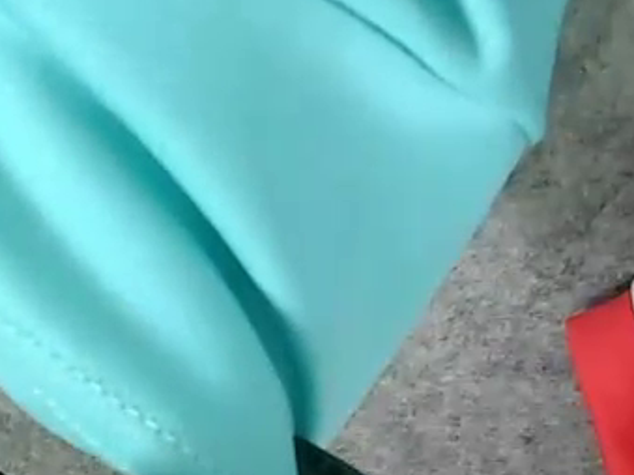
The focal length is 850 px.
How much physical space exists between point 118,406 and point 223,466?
1.6 centimetres

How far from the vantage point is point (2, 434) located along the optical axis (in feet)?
0.76

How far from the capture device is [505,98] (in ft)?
0.48

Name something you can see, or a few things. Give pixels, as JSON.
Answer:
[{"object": "teal shirt", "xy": [182, 152]}]

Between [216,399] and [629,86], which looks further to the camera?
[629,86]

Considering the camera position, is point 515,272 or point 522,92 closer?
point 522,92

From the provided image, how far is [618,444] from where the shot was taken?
0.18 m

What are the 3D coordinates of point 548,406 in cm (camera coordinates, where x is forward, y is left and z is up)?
(21.5, -5.9, -4.3)

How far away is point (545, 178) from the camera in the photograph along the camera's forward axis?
19.0 centimetres

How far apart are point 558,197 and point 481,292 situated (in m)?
0.03

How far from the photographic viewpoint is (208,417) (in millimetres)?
110

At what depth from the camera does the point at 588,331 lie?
0.609ft

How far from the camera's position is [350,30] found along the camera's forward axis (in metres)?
0.14

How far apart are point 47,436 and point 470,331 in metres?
0.12

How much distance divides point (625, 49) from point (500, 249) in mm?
50

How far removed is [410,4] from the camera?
13.6 cm

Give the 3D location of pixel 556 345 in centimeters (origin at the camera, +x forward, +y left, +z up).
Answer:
(20.7, -5.9, -2.6)

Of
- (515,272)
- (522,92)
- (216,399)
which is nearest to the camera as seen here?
(216,399)
